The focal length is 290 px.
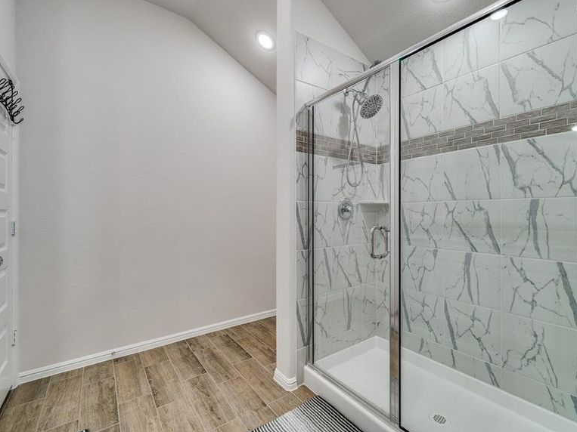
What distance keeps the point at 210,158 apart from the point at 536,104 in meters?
2.33

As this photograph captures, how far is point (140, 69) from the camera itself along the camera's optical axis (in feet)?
7.66

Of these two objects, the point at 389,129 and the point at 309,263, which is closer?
the point at 389,129

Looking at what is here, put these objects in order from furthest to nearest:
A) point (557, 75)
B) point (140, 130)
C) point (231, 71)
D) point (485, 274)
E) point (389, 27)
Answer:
point (231, 71), point (140, 130), point (389, 27), point (485, 274), point (557, 75)

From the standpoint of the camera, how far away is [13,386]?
190 cm

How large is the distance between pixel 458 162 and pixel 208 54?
2290mm

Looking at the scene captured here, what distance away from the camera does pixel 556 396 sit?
1.37 metres

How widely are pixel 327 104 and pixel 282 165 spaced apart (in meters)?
0.48

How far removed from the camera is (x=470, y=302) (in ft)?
5.58

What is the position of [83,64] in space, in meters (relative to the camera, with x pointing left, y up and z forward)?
(1.45, 1.08, 2.12)

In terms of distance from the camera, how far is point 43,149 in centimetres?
200

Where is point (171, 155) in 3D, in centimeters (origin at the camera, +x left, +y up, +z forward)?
(97, 51, 247)

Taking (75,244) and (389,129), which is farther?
(75,244)

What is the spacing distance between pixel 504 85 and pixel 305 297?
168cm

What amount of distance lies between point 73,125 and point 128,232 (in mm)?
829

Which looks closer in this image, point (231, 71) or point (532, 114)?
point (532, 114)

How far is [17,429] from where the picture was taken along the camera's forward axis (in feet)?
5.13

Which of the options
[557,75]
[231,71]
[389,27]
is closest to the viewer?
[557,75]

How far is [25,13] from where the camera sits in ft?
6.35

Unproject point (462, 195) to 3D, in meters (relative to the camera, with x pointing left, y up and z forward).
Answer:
(-1.05, 0.12, 1.69)

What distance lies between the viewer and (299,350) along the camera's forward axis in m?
1.86

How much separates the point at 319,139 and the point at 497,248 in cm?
123

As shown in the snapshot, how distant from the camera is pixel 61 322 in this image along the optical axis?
208 cm
